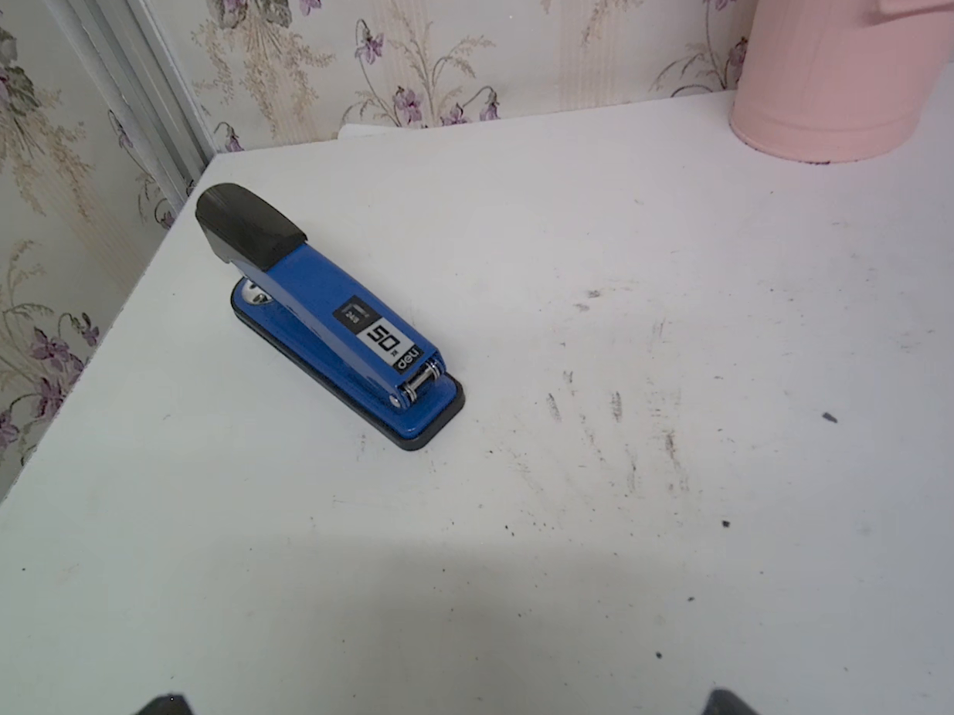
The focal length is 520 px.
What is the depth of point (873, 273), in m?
0.226
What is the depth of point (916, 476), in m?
0.175
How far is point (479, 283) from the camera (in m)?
0.266
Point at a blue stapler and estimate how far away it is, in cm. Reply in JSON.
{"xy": [331, 319], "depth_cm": 20.5}
